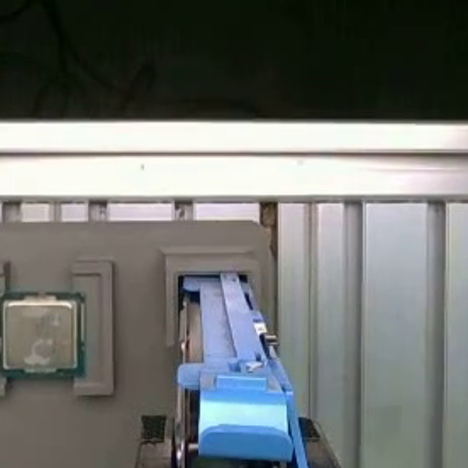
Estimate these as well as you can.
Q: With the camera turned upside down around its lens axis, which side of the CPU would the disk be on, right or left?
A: Left
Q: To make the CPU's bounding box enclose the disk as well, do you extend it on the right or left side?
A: Right
